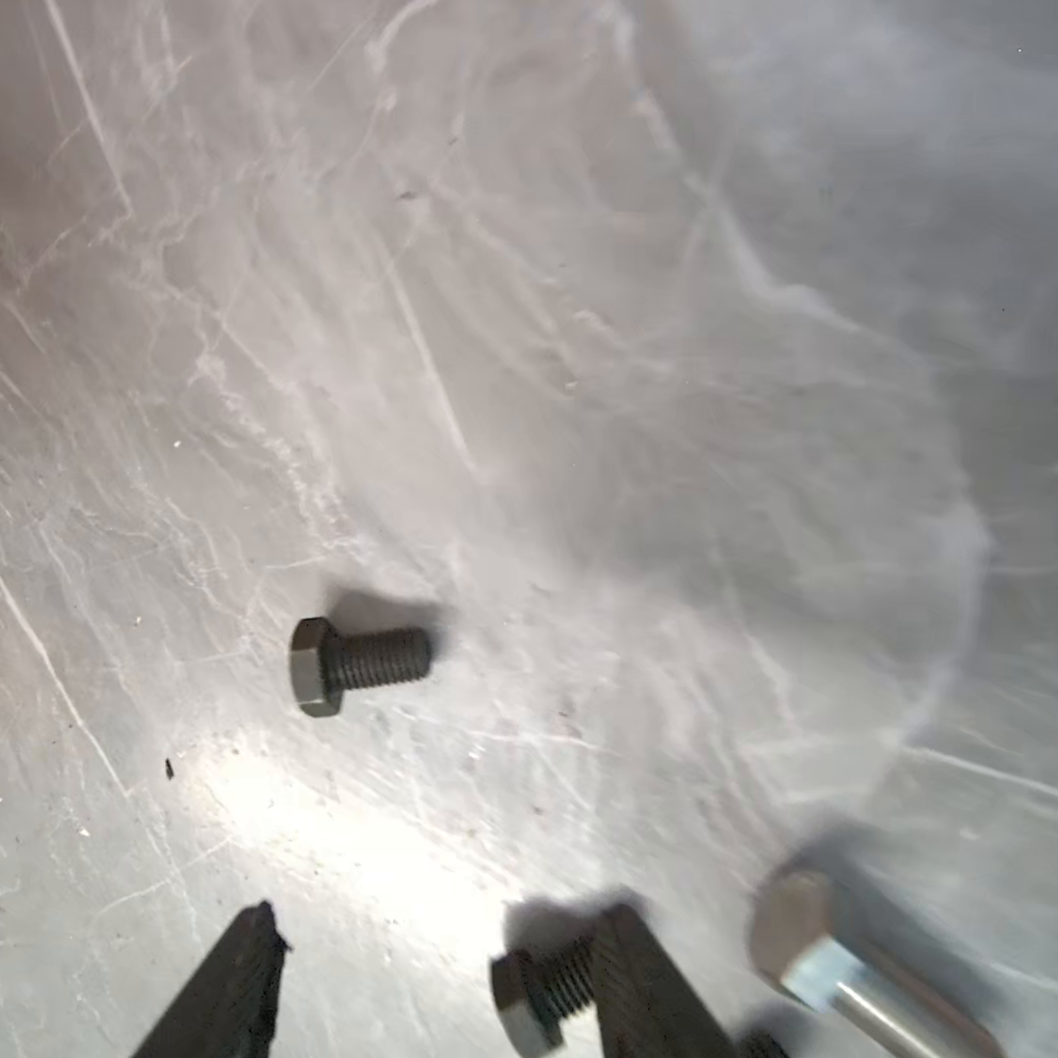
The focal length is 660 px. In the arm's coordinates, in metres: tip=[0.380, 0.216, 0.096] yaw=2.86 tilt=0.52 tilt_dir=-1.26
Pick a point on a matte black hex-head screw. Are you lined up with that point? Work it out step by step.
Matte black hex-head screw: pixel (334, 661)
Spot straight below the gripper: (523, 757)
Gap right in the picture ≈ -0.046 m
Gap up in the picture ≈ 0.024 m
Picture right, in the arm's axes = (cos(yaw), sin(yaw)) = (cos(2.86), sin(2.86)) = (-0.961, 0.278)
Picture up, in the arm's axes = (-sin(yaw), cos(yaw)) = (-0.278, -0.961)
Move = gap right * picture right + gap up * picture up = -0.046 * (-0.961, 0.278) + 0.024 * (-0.278, -0.961) = (0.038, -0.036) m
Goal = tip + move = (0.380, 0.216) + (0.038, -0.036) = (0.418, 0.180) m
Distance to move = sqrt(0.038^2 + (-0.036)^2) = 0.052 m
Lined up (within 0.02 m)? 0.052 >= 0.02, so no
